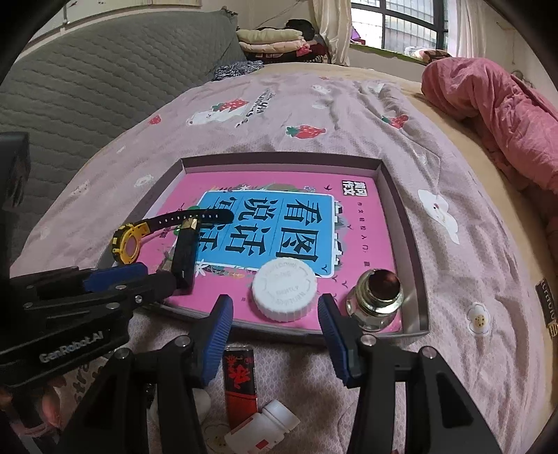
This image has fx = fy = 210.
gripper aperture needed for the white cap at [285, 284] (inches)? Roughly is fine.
around 2 inches
